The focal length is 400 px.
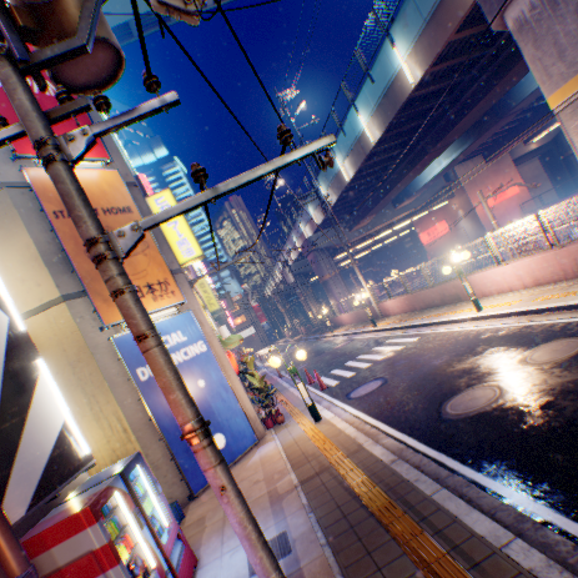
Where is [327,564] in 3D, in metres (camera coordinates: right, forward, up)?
(0.47, 4.56, -3.35)

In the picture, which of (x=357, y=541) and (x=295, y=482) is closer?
(x=357, y=541)

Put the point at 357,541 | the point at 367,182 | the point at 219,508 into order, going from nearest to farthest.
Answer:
the point at 357,541
the point at 219,508
the point at 367,182

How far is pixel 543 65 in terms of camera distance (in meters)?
12.0

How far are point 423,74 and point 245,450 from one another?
1646cm

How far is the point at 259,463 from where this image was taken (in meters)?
9.61

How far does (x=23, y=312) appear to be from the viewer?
9.16 metres

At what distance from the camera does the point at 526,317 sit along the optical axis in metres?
11.4

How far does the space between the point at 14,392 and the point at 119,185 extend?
8.10 meters

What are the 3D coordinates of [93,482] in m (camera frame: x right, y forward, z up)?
(-2.79, 5.41, -2.77)

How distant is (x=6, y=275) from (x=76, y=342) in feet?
7.29

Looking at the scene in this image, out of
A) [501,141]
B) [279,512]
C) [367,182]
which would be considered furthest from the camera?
[501,141]

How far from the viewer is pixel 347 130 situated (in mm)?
25235

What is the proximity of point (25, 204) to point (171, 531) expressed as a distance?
27.2 ft

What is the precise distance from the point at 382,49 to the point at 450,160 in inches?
585

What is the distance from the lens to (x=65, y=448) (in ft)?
18.2

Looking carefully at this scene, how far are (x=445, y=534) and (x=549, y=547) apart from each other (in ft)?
3.16

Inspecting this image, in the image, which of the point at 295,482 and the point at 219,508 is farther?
the point at 219,508

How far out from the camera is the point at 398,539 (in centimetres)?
438

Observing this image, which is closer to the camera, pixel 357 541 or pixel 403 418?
pixel 357 541

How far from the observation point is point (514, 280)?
14215 millimetres

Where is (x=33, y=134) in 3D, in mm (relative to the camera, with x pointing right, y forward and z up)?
(-2166, 3484, 1288)

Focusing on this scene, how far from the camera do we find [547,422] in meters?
5.72
